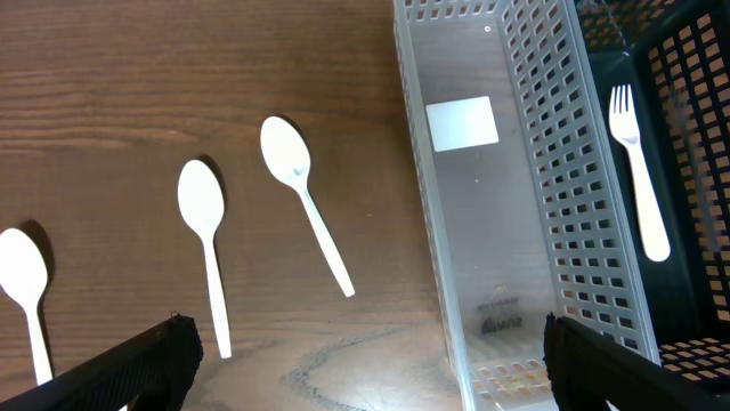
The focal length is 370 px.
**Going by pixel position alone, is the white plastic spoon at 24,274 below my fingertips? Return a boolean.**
False

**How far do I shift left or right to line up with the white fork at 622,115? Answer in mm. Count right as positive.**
233

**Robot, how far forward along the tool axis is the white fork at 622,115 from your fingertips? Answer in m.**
0.268

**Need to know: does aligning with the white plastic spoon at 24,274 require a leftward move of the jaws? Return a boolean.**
True

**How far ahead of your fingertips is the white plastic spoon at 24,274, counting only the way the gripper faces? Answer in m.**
0.179

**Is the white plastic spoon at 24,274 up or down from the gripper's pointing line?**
down

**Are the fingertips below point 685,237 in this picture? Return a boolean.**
True

